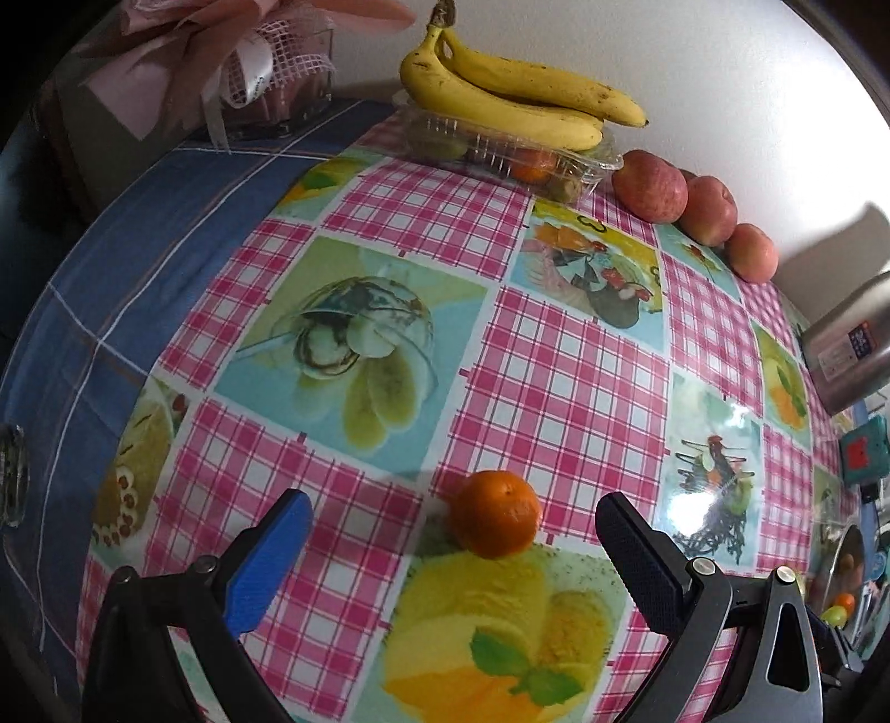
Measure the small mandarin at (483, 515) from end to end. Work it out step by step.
Real span ≈ 3.7 cm
Edge pixels: (446, 523), (541, 504)
Span in pixels = √((541 - 446)² + (523 - 504)²) = 97 px
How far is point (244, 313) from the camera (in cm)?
16.3
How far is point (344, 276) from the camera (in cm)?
18.0
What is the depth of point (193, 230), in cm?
18.3
